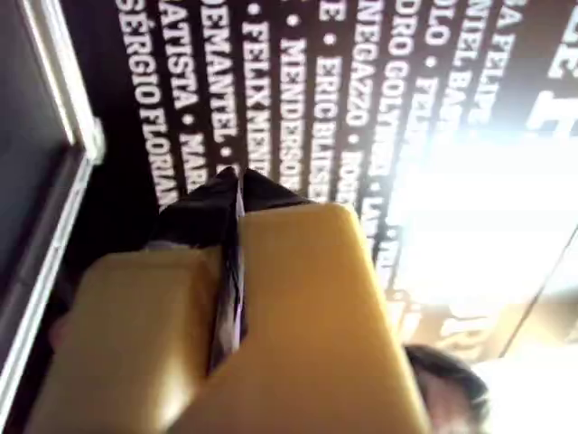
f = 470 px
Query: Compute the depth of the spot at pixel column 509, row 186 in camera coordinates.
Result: Approximately 72.4cm.
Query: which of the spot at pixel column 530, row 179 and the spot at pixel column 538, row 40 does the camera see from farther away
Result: The spot at pixel column 530, row 179.
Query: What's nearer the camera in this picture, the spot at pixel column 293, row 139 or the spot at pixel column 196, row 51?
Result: The spot at pixel column 196, row 51.
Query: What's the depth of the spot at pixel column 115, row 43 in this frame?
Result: Approximately 53.6cm.
